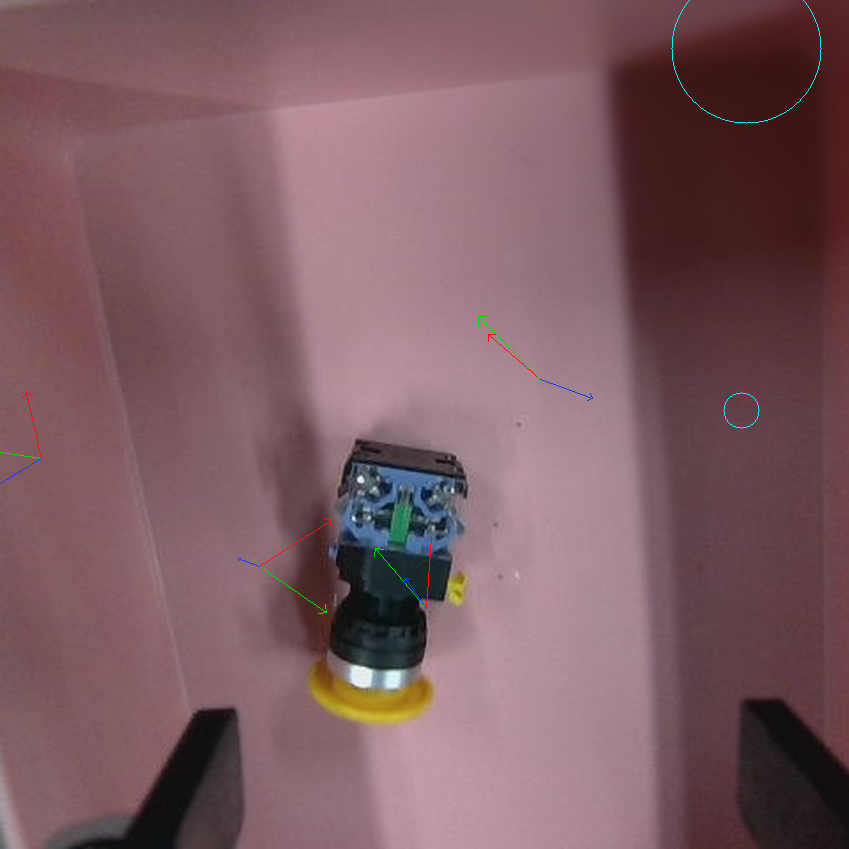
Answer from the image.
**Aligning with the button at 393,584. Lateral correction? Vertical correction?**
2.1 cm to the left and 0.5 cm up.

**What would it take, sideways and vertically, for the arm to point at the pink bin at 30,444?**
10.4 cm to the left and 5.0 cm up.

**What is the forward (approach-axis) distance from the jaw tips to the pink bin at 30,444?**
Approximately 3.6 cm.

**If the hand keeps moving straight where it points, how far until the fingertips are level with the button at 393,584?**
Approximately 7.4 cm.

